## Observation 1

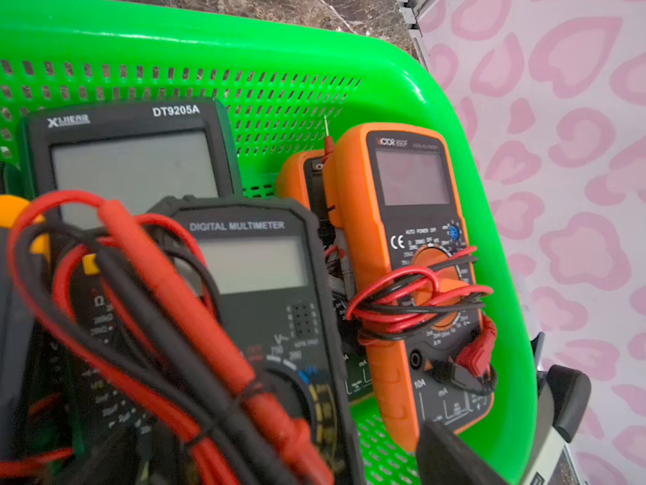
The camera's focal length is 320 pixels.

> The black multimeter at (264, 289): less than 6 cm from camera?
No.
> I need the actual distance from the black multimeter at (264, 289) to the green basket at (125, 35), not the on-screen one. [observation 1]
11.4 cm.
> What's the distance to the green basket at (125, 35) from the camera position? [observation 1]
12.4 cm.
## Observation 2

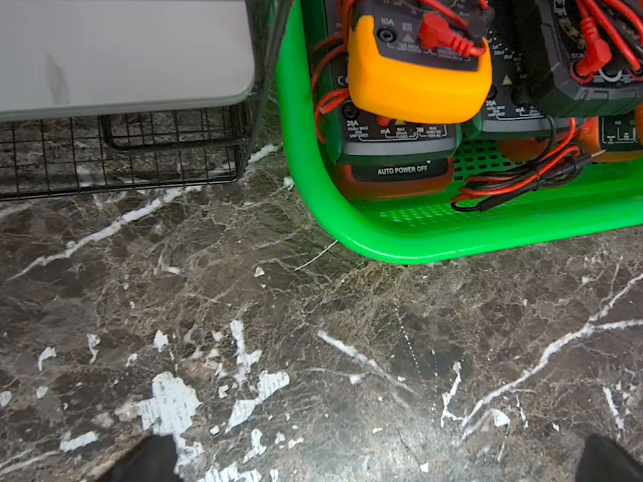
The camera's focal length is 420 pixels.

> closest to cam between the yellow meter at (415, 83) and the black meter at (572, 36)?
The yellow meter.
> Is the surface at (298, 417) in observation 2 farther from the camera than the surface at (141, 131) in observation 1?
Yes.
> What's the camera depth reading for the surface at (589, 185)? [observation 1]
42.7 cm.
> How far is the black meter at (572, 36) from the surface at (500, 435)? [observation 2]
27.7 cm.
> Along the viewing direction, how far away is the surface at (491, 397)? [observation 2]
33.0 cm.
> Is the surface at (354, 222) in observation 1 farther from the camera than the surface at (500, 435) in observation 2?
No.
